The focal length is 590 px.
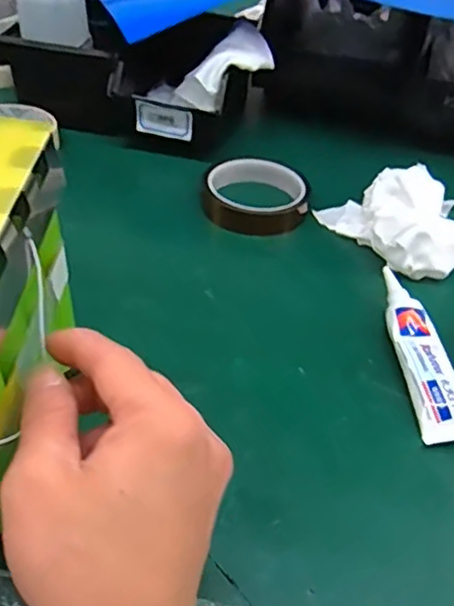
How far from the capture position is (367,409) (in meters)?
0.35

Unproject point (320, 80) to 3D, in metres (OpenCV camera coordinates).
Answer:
(0.098, -0.226, 0.647)

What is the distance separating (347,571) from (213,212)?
1.053 ft

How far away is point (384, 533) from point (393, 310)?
0.524 ft

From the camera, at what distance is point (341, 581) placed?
0.27m

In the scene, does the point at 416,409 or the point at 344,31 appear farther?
the point at 344,31

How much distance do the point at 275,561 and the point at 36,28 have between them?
1.698 ft

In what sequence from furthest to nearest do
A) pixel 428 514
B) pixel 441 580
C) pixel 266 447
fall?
1. pixel 266 447
2. pixel 428 514
3. pixel 441 580

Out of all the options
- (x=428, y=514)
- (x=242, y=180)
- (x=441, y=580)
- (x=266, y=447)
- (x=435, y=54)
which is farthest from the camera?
(x=435, y=54)

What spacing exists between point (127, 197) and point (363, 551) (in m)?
0.39

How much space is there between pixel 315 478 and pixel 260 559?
60 millimetres

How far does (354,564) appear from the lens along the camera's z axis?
272 millimetres

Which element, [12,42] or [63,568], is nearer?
[63,568]

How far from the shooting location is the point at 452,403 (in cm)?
34.1

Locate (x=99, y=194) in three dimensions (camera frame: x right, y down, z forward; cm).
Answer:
(-11.8, -9.7, 57.1)

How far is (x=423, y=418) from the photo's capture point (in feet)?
1.12

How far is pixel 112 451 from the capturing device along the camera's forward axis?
0.19 m

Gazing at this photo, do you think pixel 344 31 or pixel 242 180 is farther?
pixel 344 31

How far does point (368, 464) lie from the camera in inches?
12.61

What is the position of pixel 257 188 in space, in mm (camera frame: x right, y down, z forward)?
(28, -98, 542)

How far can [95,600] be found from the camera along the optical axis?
0.17 metres

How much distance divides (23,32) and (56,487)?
0.51 m

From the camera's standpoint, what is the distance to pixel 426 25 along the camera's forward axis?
0.68 meters
